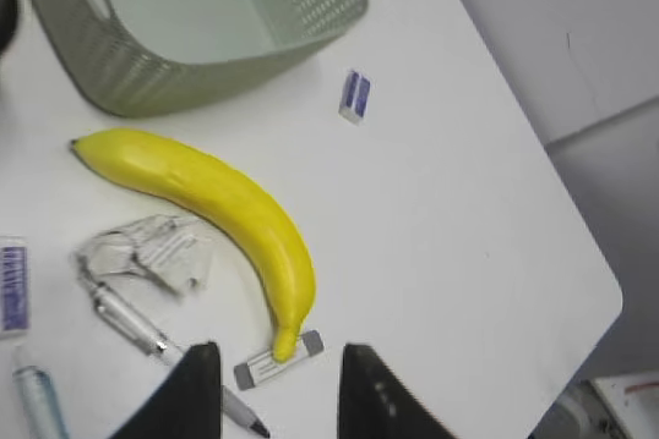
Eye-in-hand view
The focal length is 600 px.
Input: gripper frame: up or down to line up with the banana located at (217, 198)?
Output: down
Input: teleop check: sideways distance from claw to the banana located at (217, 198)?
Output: 35 mm to the left
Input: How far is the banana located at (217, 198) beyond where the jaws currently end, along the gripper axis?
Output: 254 mm
